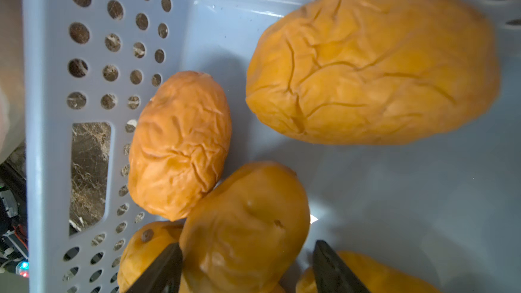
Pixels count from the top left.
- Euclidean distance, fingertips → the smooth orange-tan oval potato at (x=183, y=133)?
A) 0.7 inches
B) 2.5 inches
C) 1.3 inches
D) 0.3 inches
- B)
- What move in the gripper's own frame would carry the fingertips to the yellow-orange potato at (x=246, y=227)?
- left by 0.0 inches, up by 0.7 inches and back by 0.1 inches
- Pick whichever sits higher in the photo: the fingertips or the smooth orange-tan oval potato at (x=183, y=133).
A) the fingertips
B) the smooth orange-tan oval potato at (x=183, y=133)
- B)
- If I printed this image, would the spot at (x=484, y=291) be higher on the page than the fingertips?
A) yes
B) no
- B)
